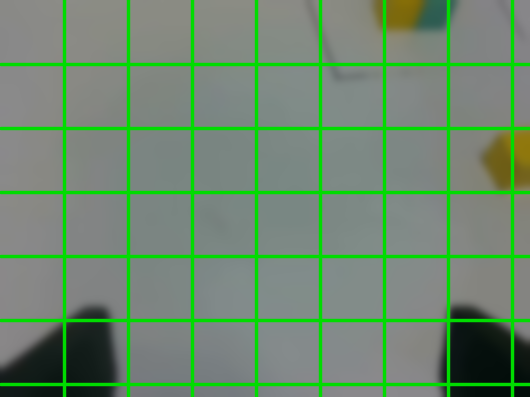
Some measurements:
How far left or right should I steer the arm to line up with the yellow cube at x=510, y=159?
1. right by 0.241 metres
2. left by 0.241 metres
1. right by 0.241 metres
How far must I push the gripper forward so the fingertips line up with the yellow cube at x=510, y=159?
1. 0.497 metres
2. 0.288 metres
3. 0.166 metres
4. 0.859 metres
2. 0.288 metres
